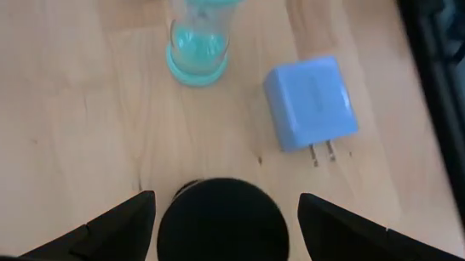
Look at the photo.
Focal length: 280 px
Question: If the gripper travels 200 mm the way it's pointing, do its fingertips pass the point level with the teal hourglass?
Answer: Yes

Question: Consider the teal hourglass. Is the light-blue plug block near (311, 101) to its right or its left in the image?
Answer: Right

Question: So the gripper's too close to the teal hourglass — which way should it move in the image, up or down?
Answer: Down

